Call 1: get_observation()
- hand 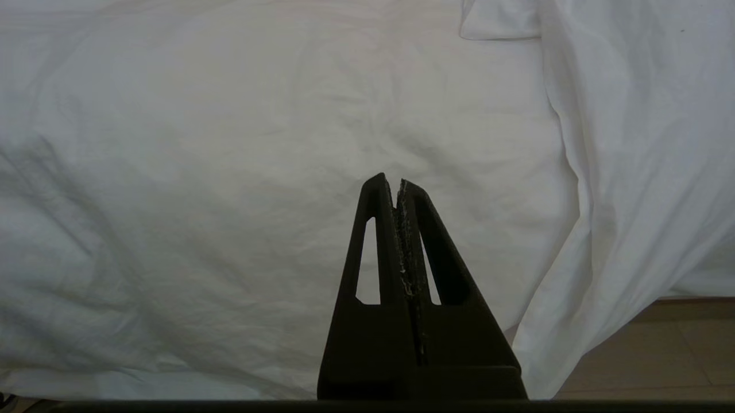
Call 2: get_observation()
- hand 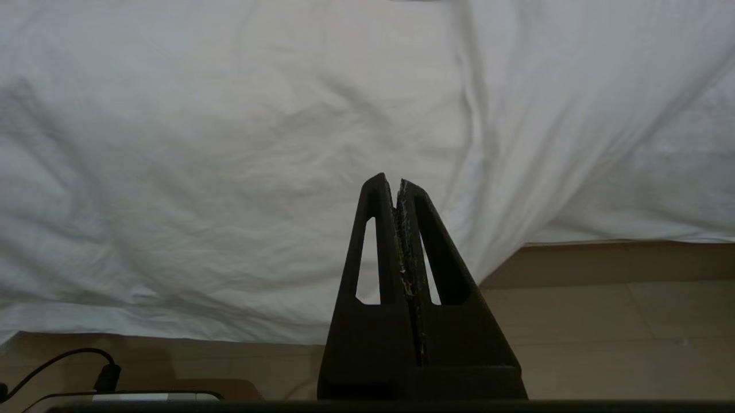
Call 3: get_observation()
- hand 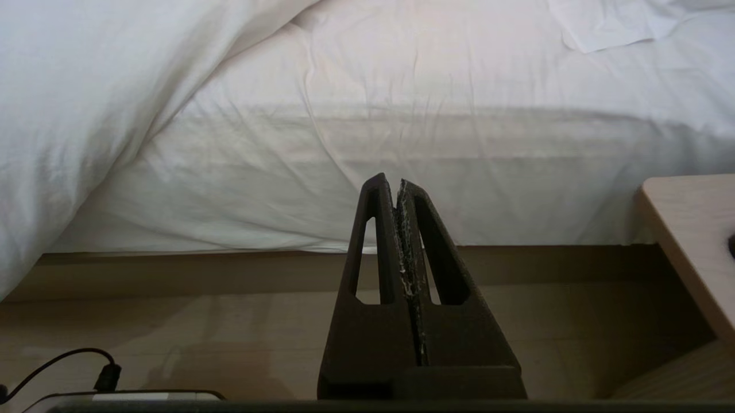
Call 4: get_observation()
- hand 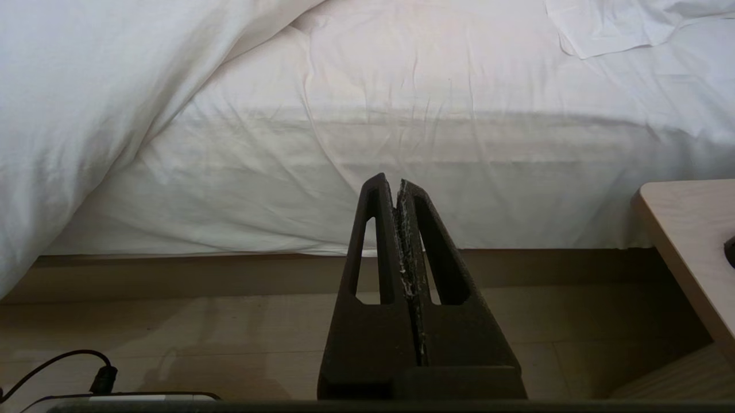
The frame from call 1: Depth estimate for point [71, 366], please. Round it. Approx. 17 in
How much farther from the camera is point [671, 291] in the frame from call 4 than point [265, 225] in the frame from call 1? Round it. 21 in
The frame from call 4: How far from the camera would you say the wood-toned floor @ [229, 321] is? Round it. Approx. 32 in
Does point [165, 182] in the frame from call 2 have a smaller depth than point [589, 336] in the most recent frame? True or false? True
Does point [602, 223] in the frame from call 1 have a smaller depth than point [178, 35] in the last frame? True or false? True
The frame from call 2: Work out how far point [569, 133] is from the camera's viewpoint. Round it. Approx. 14 in
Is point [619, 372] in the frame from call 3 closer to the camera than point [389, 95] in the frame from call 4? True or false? False
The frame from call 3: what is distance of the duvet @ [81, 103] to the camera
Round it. Approx. 14 in
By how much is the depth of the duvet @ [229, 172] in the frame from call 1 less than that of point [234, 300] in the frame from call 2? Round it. 6 in
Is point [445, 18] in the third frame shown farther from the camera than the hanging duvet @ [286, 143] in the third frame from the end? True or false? True
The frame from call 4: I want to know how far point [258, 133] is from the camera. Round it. Approx. 16 in
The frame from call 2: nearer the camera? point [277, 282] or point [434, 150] Point [434, 150]
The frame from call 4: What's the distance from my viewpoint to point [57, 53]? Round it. Approx. 13 in
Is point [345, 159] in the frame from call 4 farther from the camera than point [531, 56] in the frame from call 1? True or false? True
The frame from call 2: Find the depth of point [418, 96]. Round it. Approx. 15 in
